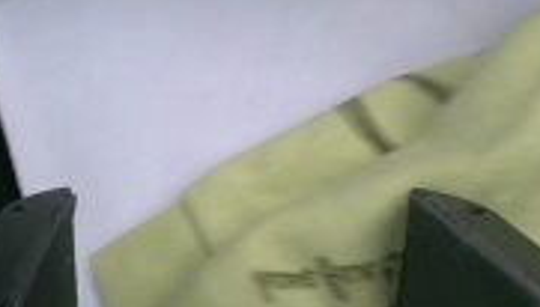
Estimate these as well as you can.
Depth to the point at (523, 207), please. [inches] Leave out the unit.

4.0

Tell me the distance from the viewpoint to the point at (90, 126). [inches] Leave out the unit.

5.9

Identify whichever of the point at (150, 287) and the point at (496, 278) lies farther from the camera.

point at (150, 287)

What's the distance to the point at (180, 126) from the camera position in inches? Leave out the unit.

5.9

